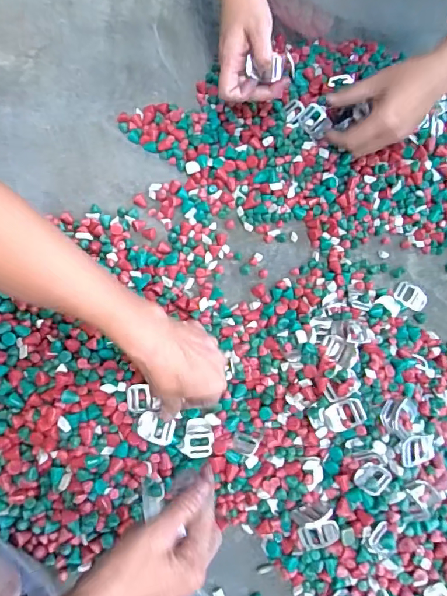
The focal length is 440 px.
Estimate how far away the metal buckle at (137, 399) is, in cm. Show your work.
Edge pixels: (139, 383), (139, 413)
True size ≈ 3.0 cm
Size in the image = 413 - 383 = 30 px
Distance = focal length × true size / size in the image = 440 × 3.0 / 30 = 44.0 cm
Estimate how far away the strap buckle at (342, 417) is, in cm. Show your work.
Edge pixels: (324, 423), (363, 407)
True size ≈ 4.2 cm
Size in the image = √((363 - 324)² + (423 - 407)²) = 42 px
Distance = focal length × true size / size in the image = 440 × 4.2 / 42 = 44.0 cm
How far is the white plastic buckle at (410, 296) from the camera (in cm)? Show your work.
Edge pixels: (394, 289), (426, 304)
True size ≈ 4.3 cm
Size in the image = √((426 - 394)² + (304 - 289)²) = 35 px
Distance = focal length × true size / size in the image = 440 × 4.3 / 35 = 54.1 cm
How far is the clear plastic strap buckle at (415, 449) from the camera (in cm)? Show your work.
Edge pixels: (401, 451), (434, 451)
True size ≈ 3.3 cm
Size in the image = 434 - 401 = 33 px
Distance = focal length × true size / size in the image = 440 × 3.3 / 33 = 44.0 cm
